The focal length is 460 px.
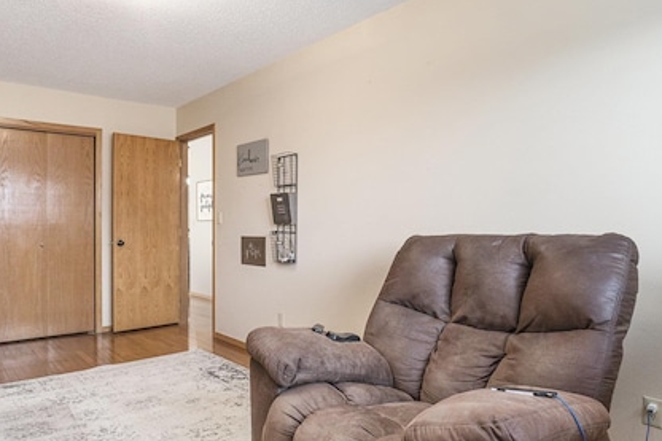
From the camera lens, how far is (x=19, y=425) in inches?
91.3

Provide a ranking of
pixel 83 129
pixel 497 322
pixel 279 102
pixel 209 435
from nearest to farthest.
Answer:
pixel 497 322 → pixel 209 435 → pixel 279 102 → pixel 83 129

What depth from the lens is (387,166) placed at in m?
2.95

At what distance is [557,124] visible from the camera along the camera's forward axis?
7.37ft

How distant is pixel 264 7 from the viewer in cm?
283

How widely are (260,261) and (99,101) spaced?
2.50 meters

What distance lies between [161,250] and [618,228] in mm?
4189

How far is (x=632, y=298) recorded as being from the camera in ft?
5.21

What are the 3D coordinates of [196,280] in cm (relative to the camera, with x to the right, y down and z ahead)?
(-219, 98, 729)

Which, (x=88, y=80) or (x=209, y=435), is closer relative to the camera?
(x=209, y=435)

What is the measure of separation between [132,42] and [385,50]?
181 centimetres

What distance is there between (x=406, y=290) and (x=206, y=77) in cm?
299

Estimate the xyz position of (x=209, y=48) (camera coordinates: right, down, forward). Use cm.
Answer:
(-92, -129, 344)

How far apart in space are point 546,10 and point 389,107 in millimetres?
953

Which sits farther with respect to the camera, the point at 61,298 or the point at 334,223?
the point at 61,298

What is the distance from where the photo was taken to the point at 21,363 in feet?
11.3

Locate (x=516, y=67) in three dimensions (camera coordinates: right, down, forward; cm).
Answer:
(89, -74, 239)

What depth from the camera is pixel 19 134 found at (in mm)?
4149

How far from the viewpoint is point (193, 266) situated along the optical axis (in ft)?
24.2

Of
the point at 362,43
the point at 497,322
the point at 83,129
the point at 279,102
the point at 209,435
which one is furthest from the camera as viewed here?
the point at 83,129

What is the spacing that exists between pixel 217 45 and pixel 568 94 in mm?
2349

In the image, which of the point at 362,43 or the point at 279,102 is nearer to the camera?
the point at 362,43

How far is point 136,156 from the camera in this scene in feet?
15.5
